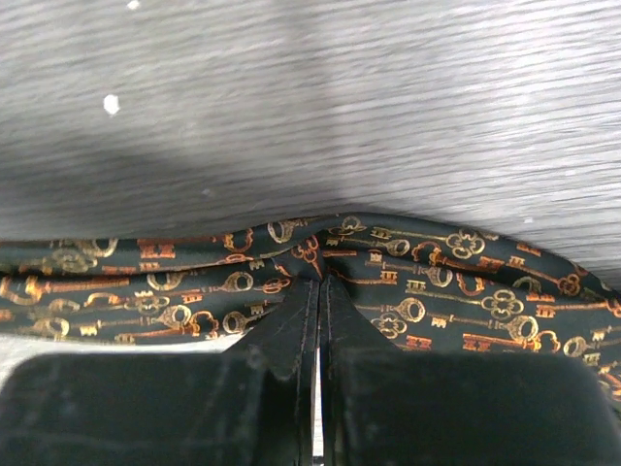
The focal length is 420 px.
distance the spot at (x=91, y=71) to the spot at (x=525, y=203) (centimetres) = 13.7
3D dist the spot at (x=41, y=187) to the spot at (x=139, y=198) (centimetres) = 3.3
the spot at (x=139, y=198) to the spot at (x=28, y=417) depth separation (centimetres) = 11.0
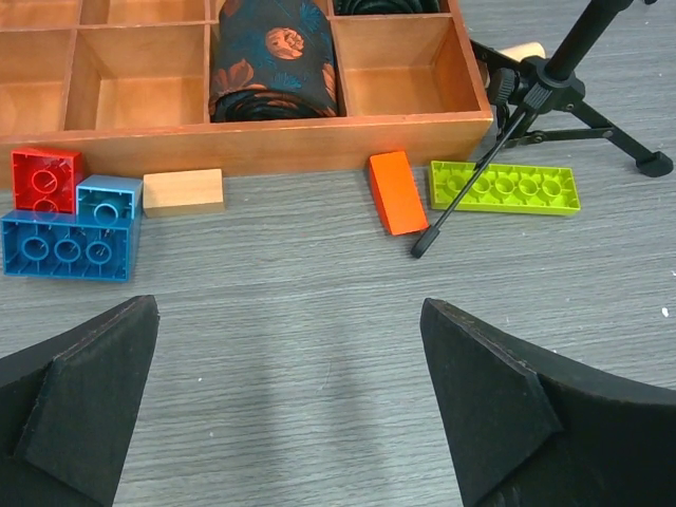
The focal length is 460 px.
distance the spot at (x=181, y=176) to the spot at (x=160, y=363) (centimetres) = 11.6
3D dist the spot at (x=170, y=110) to the spot at (x=529, y=378) (centimetres) = 30.2
the spot at (x=620, y=176) to the spot at (x=160, y=363) depth separation (centimetres) = 9.2
